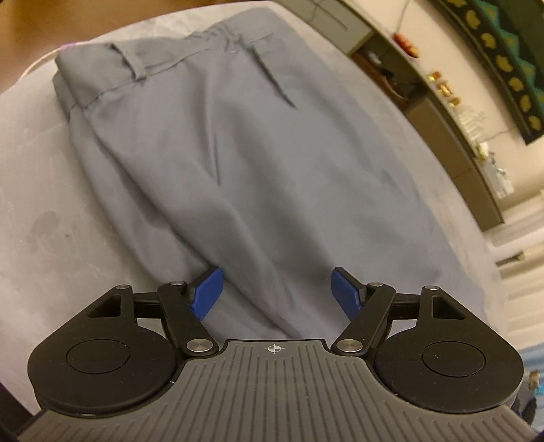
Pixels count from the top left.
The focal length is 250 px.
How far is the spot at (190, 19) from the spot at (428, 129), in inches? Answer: approximately 59.4 inches
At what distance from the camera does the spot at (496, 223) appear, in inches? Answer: approximately 55.1 inches
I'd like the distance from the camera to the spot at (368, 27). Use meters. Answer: approximately 1.075 meters
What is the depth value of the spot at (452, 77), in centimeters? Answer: approximately 124.5 centimeters
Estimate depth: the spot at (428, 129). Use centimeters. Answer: approximately 130.4 centimeters
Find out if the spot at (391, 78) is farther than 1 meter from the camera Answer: yes
